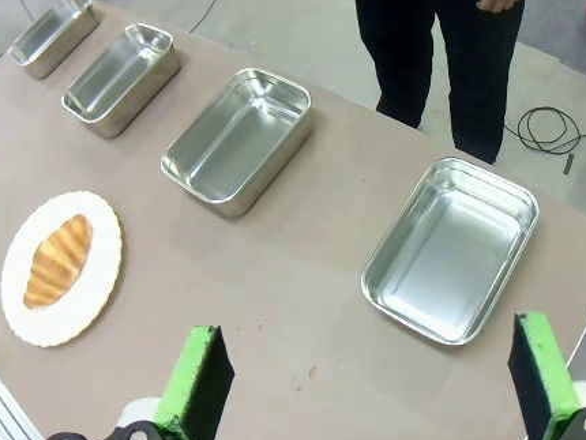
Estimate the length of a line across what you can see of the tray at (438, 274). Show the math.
True size ~ 13.2 cm
Edge pixels: (395, 220), (507, 279)
Apparent size = sqrt((507 - 395)**2 + (279 - 220)**2) = 127 px
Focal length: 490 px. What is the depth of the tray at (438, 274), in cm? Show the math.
Depth = focal length * true size / apparent size = 490 * 13.2 / 127 = 50.9 cm
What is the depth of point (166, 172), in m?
0.572
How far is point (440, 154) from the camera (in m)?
0.582
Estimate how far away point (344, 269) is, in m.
0.539
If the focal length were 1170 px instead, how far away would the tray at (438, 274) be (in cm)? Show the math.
Depth = focal length * true size / apparent size = 1170 * 13.2 / 127 = 121.6 cm
